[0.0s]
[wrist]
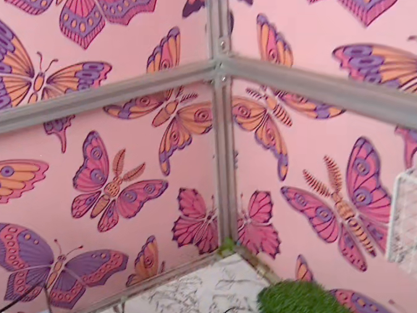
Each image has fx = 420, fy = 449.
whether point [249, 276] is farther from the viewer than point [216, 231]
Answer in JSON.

{"value": false}

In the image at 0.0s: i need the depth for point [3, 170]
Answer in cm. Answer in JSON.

{"value_cm": 70.7}

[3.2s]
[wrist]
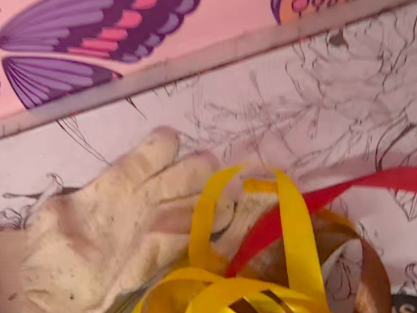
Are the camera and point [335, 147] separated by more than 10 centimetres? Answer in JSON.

{"value": true}

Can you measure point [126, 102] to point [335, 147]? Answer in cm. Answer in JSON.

{"value_cm": 17.0}

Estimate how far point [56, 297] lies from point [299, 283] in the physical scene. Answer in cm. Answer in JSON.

{"value_cm": 17.1}

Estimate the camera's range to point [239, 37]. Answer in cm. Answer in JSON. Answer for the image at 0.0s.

{"value_cm": 82.1}

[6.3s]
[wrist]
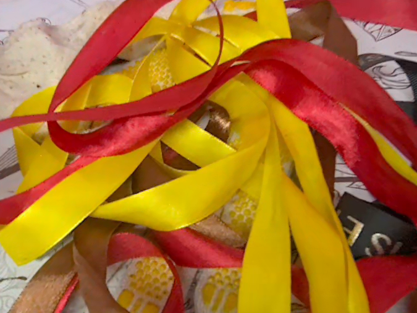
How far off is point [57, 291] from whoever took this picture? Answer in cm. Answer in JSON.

{"value_cm": 16.5}

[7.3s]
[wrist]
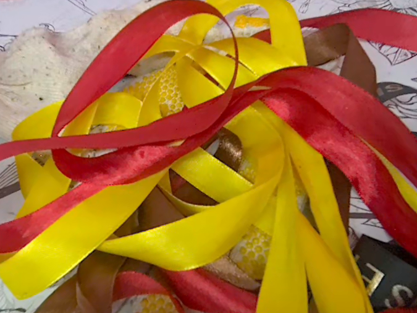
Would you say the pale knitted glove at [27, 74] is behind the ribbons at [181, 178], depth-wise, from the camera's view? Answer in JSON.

{"value": true}

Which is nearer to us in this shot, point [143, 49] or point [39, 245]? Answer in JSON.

{"value": "point [39, 245]"}

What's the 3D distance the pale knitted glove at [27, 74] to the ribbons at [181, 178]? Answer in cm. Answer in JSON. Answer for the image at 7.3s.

{"value_cm": 14.0}

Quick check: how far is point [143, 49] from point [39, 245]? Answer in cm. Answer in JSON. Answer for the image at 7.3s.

{"value_cm": 11.7}

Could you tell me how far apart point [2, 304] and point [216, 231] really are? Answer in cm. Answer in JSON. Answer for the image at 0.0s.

{"value_cm": 50.7}

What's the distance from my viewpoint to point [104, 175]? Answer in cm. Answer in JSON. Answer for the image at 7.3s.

{"value_cm": 19.2}

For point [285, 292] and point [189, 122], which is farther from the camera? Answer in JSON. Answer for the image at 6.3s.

{"value": "point [189, 122]"}

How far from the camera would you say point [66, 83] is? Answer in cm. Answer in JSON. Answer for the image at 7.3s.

{"value_cm": 27.6}

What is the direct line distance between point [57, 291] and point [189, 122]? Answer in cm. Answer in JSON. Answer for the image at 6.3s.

{"value_cm": 10.5}

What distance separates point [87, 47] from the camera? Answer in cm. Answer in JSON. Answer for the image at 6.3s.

{"value_cm": 23.2}

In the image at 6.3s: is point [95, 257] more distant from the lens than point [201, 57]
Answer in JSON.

{"value": false}

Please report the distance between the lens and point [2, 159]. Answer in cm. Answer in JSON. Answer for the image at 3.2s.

{"value_cm": 35.1}

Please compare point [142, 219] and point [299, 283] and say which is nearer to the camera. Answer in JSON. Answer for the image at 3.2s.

{"value": "point [299, 283]"}

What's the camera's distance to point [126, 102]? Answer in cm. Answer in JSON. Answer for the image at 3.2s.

{"value_cm": 35.7}

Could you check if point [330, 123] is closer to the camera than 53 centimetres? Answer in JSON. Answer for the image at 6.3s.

{"value": true}

